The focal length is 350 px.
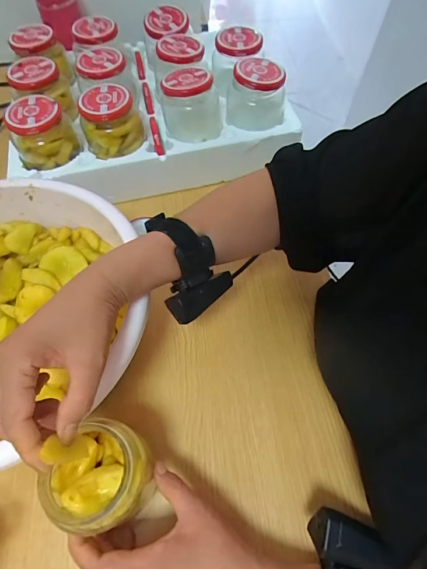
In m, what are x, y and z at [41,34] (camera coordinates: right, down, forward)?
(-0.268, -0.389, 0.541)

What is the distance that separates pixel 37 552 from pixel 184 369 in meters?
0.220

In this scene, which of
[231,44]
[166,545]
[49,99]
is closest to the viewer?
[166,545]

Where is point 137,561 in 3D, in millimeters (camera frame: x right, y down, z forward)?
(-59, 216, 271)

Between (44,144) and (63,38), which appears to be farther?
(63,38)

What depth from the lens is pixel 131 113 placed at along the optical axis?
0.474 m

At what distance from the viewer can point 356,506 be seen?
34.3cm

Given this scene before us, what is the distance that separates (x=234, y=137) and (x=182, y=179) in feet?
0.319

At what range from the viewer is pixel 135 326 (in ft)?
1.016

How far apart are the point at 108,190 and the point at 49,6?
381 millimetres

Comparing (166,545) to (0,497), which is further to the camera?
(0,497)

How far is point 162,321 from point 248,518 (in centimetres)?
23.2

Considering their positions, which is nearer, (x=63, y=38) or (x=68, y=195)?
(x=68, y=195)

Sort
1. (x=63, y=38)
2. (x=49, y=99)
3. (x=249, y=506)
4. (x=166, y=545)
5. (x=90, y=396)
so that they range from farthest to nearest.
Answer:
(x=63, y=38) → (x=49, y=99) → (x=249, y=506) → (x=166, y=545) → (x=90, y=396)

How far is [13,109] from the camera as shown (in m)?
0.453

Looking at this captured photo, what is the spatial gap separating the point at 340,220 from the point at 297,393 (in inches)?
7.95

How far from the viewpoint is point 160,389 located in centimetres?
40.1

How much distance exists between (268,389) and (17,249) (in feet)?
1.121

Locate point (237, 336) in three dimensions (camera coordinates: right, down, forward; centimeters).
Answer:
(3.0, 6.5, 43.7)

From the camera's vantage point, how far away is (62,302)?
25.8 cm

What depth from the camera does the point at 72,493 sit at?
0.258 metres

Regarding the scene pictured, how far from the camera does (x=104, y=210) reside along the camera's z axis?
0.379m

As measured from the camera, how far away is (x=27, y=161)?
479 mm
